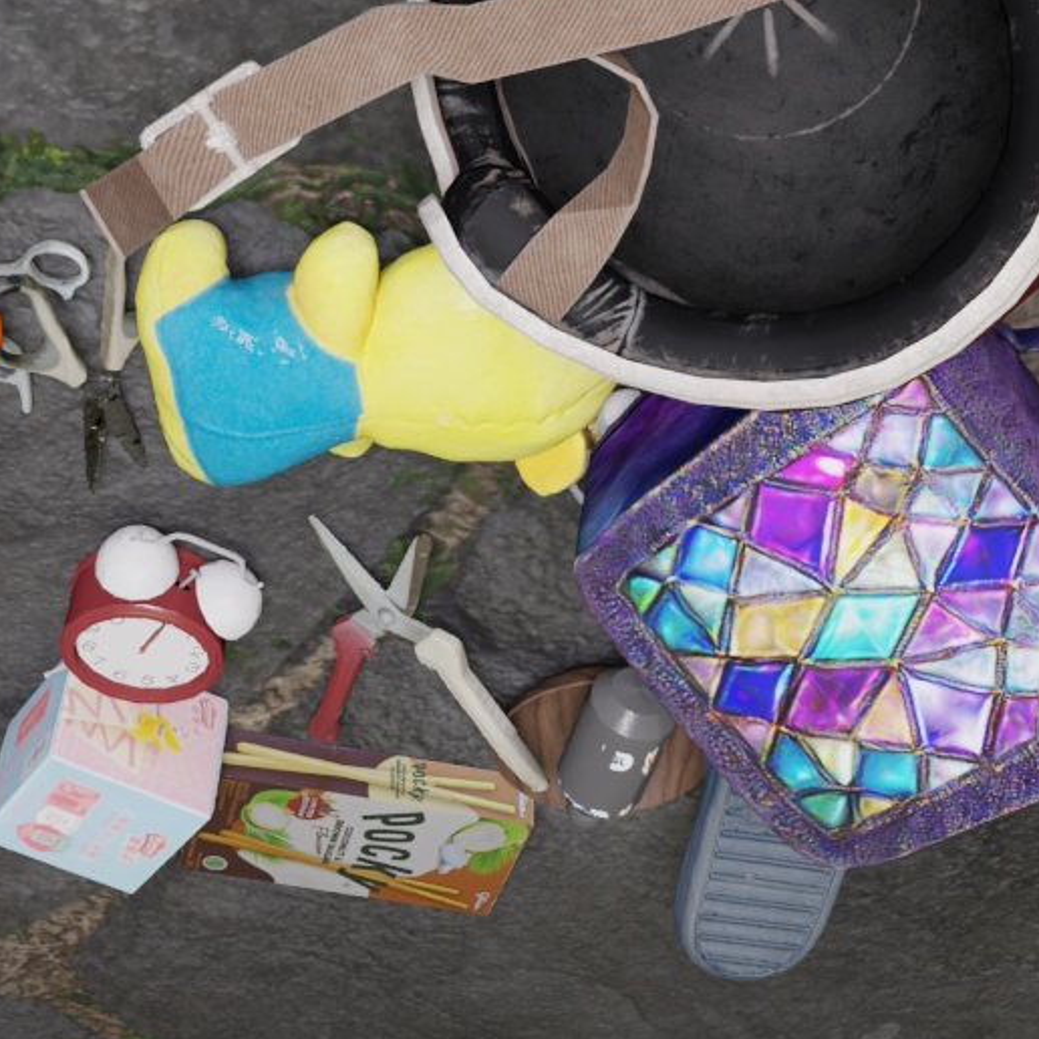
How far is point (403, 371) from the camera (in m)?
0.74
